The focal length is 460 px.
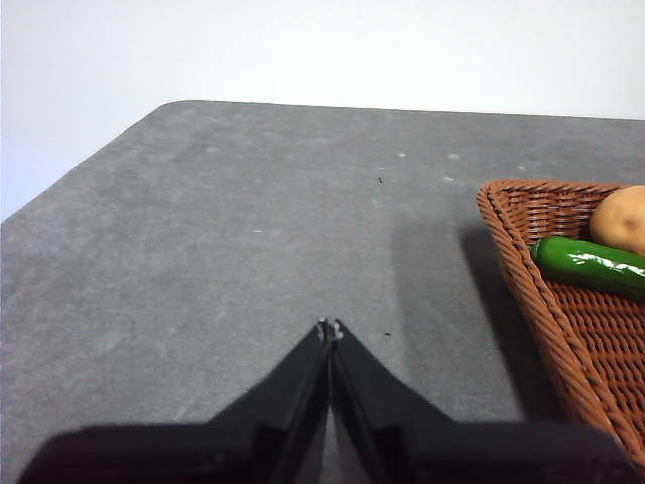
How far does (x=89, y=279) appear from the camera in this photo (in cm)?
34.4

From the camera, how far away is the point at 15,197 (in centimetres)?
82.1

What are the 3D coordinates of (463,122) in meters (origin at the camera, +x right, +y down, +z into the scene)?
(0.200, -0.181, 0.690)

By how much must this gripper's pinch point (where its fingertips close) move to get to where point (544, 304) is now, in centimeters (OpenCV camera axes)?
(11.1, 0.2, 11.6)

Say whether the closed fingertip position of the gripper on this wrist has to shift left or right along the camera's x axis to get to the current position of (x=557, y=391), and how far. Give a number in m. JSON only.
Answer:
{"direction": "right", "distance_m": 0.120}

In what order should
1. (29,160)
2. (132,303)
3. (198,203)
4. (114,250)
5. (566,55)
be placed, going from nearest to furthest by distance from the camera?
1. (132,303)
2. (114,250)
3. (198,203)
4. (566,55)
5. (29,160)

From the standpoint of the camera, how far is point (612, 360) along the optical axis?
0.275 metres

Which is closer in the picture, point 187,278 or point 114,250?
point 187,278

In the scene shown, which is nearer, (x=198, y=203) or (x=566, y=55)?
(x=198, y=203)

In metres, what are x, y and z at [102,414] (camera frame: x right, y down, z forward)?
(-0.121, 0.092, 0.245)

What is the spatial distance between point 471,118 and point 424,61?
0.112 m

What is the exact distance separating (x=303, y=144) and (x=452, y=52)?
0.284 meters

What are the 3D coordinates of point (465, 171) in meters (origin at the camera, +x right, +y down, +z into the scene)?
(0.157, -0.083, 0.535)

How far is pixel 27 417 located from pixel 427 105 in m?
0.662

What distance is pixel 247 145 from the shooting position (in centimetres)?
58.6

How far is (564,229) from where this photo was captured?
0.369 meters

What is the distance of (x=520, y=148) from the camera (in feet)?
1.971

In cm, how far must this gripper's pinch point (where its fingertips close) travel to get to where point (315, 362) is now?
2.1

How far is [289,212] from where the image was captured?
17.32 inches

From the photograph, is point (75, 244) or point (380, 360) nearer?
point (380, 360)

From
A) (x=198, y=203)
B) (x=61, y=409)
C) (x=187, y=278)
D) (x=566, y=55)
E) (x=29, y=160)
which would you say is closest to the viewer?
(x=61, y=409)

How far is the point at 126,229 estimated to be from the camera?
40.6 centimetres

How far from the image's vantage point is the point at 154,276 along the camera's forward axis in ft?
1.142

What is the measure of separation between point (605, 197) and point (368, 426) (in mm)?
355

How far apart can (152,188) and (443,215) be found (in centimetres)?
29.8

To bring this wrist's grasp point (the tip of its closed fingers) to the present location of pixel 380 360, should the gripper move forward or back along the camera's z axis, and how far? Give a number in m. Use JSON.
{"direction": "forward", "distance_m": 0.161}

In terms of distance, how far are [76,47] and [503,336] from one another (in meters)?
0.741
